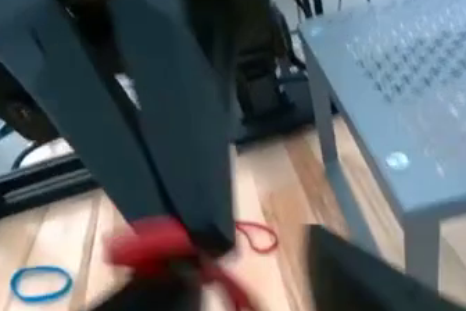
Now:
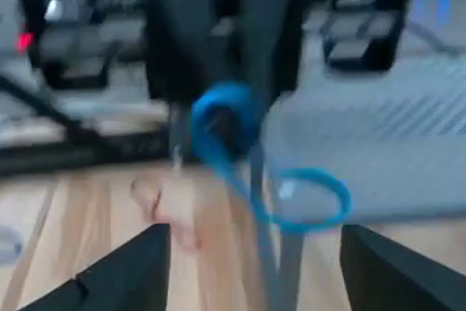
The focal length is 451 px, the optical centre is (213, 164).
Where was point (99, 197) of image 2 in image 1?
hidden
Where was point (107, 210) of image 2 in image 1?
hidden
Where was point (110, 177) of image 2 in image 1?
hidden
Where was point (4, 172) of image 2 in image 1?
[43, 197]
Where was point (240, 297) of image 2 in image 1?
hidden
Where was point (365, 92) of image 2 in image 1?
[460, 2]
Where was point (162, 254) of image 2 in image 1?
on the gripper
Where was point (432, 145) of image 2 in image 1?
out of view
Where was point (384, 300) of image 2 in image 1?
on the gripper
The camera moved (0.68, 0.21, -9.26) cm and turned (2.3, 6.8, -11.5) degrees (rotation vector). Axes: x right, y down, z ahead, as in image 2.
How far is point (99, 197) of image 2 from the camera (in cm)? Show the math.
Same point in image 1: hidden, so can't triangulate
Depth ≈ 57.2 cm
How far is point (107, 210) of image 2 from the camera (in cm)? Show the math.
Same point in image 1: hidden, so can't triangulate
Depth ≈ 54.9 cm
